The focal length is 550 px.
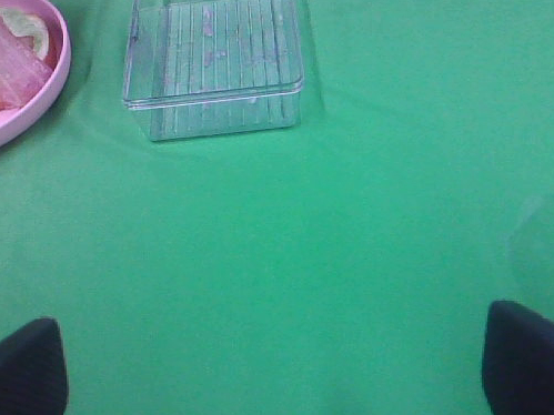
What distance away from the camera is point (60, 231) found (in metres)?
0.391

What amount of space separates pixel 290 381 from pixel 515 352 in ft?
0.751

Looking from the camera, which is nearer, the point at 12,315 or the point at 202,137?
the point at 12,315

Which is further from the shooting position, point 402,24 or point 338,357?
point 402,24

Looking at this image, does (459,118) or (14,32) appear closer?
(459,118)

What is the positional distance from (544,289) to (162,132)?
0.284m

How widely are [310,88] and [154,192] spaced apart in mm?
152

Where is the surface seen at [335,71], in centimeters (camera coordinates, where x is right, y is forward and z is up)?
(4.9, 46.0, 11.2)

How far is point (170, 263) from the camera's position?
1.214 feet

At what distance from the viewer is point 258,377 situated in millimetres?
324

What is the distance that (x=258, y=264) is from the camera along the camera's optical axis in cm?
36.4

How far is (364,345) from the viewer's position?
33.0cm

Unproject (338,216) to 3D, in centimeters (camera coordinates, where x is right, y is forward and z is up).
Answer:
(4.2, 38.0, -0.6)

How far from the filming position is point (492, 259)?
0.354 metres

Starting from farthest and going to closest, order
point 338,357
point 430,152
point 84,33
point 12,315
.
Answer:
1. point 84,33
2. point 430,152
3. point 12,315
4. point 338,357

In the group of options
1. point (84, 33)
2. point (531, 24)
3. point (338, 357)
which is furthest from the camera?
point (84, 33)

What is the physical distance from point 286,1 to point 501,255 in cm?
30.1

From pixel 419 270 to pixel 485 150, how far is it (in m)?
0.111

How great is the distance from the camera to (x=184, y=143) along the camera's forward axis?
42.8cm

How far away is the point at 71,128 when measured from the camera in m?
0.445

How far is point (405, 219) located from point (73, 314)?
0.741 ft

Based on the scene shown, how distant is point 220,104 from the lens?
1.313 ft

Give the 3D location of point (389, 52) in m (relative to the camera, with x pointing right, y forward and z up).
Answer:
(0.094, 0.468, 0.130)
